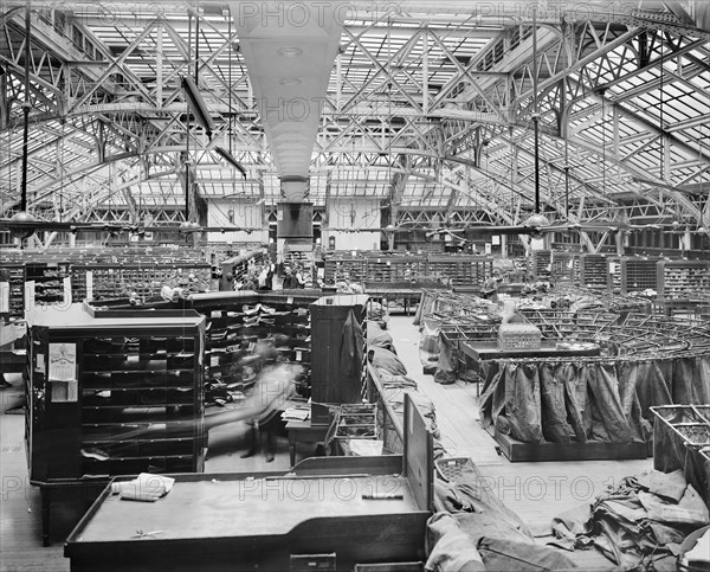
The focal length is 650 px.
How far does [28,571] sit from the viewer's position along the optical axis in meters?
5.72

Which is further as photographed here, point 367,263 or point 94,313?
point 367,263

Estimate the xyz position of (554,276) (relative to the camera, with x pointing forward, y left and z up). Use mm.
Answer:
(28750, -8773, 417)

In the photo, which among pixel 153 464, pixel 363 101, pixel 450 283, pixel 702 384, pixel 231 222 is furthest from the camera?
pixel 231 222

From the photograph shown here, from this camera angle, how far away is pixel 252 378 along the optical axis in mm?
10914

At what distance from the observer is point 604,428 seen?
8.57 meters

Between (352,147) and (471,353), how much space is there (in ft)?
50.6

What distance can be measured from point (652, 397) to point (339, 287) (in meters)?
7.90

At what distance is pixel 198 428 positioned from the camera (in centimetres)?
714

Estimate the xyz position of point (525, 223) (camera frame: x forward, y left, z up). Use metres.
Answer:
(9.32, -2.44, 0.89)

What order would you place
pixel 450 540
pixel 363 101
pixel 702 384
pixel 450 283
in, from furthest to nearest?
pixel 450 283
pixel 363 101
pixel 702 384
pixel 450 540

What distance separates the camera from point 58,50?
1517 centimetres

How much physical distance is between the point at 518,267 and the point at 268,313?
25.9 meters

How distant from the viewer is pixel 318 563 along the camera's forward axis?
3.30 m

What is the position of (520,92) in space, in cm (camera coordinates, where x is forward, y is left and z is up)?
(1752, -442, 517)

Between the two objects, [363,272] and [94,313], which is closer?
[94,313]

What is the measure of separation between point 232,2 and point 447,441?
6.97 m

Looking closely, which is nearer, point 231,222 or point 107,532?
point 107,532

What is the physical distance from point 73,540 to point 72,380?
3.65 metres

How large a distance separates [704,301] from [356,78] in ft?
42.9

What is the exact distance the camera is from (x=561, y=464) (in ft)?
27.7

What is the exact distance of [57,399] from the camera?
21.6 ft

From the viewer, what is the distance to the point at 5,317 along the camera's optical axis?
44.4 ft
